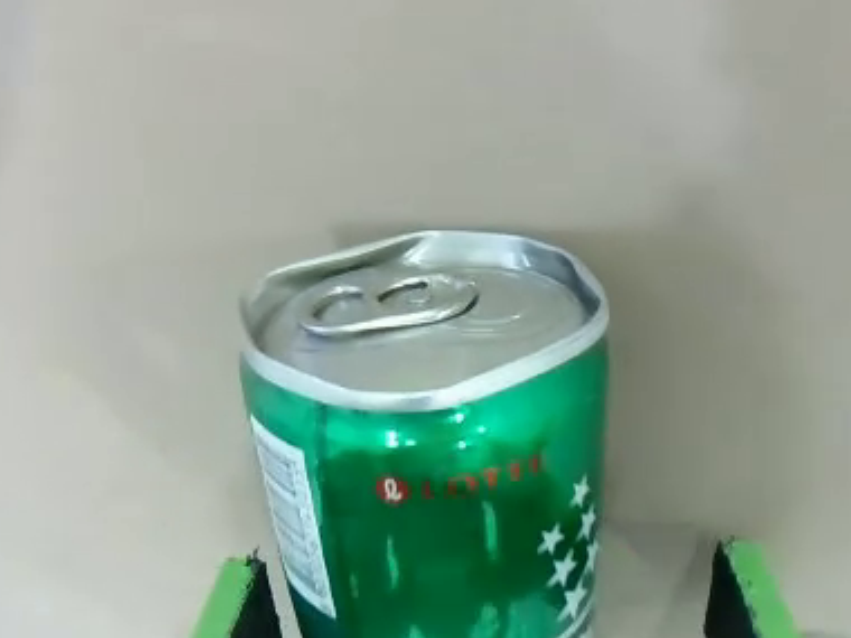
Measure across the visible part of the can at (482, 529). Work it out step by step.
Real size ≈ 5.1 cm
Endpoints: (274, 529), (596, 529)
Apparent size = 596 - 274 = 322 px
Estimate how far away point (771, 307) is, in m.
0.131
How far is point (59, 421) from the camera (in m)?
0.190
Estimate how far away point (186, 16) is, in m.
0.135
